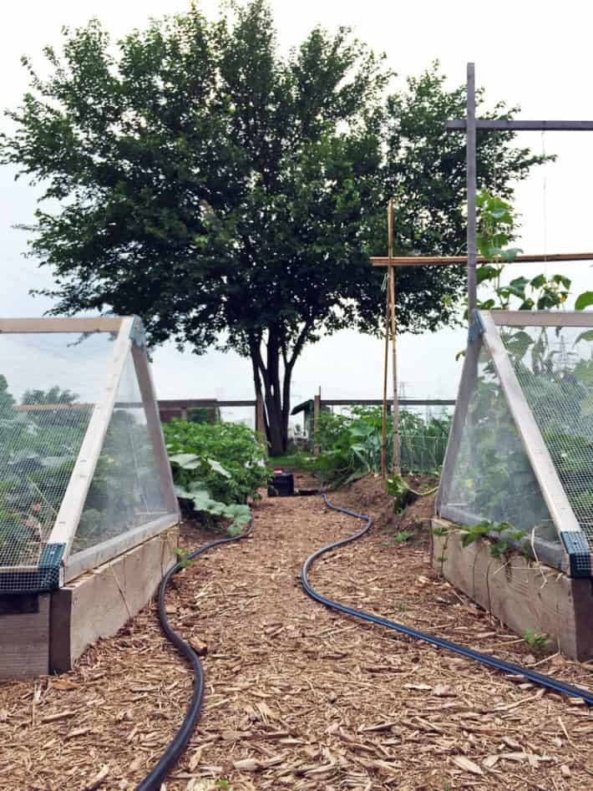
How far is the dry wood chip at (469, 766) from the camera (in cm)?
174.0
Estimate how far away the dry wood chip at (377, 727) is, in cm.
194.3
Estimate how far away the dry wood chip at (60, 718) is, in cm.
205.1
